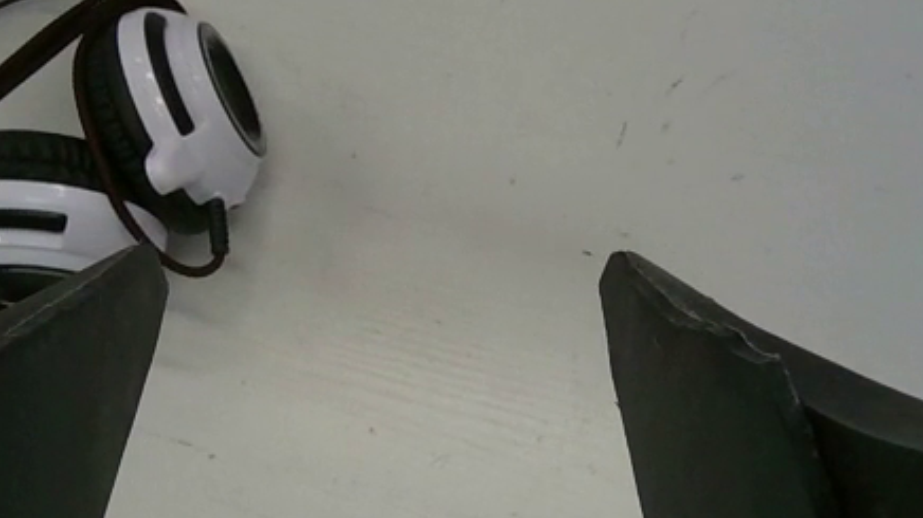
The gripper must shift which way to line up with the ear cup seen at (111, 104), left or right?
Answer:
left
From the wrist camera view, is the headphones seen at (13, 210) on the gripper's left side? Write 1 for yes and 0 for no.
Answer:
1
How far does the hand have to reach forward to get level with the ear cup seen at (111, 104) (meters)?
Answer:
0.150
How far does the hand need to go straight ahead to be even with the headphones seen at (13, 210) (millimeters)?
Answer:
106
